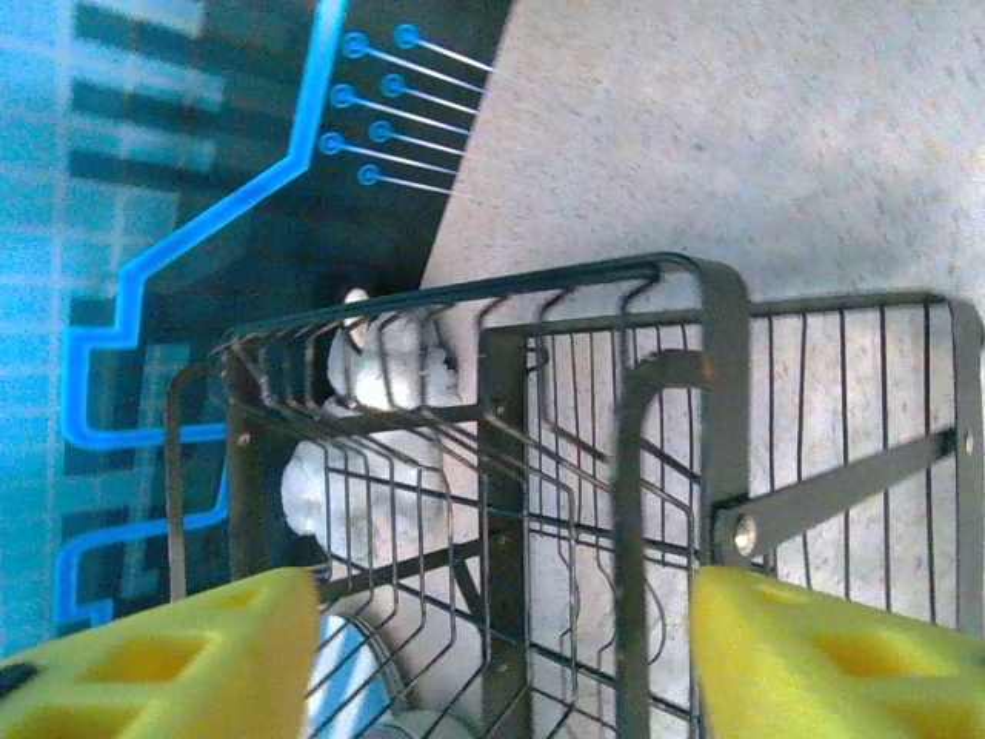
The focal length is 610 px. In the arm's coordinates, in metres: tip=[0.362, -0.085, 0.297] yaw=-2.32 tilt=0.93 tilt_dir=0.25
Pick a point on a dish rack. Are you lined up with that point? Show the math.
Dish rack: pixel (781, 430)
Spot straight below the gripper: (959, 441)
Gap right in the picture ≈ -0.083 m
Gap up in the picture ≈ -0.001 m
Picture right, in the arm's axes = (cos(yaw), sin(yaw)) = (cos(-2.32), sin(-2.32)) = (-0.681, -0.732)
Picture up, in the arm's axes = (-sin(yaw), cos(yaw)) = (0.732, -0.681)
Move = gap right × picture right + gap up × picture up = -0.083 × (-0.681, -0.732) + (-0.001) × (0.732, -0.681) = (0.056, 0.061) m
Target = tip + move = (0.362, -0.085) + (0.056, 0.061) = (0.418, -0.024) m
Distance to move = √(0.056² + 0.061²) = 0.083 m
Lined up (within 0.02 m)? 0.083 ≥ 0.02, so no
